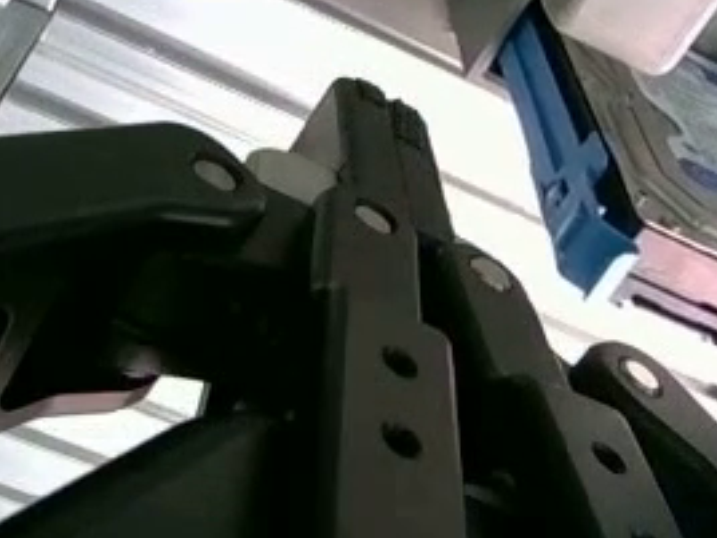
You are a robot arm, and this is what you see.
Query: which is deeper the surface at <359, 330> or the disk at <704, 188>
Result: the disk at <704, 188>
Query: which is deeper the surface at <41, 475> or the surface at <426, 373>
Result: the surface at <41, 475>
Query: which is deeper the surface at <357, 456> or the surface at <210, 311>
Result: the surface at <210, 311>
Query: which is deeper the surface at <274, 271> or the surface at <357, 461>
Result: the surface at <274, 271>
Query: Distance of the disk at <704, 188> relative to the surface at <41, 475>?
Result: 34.2 cm
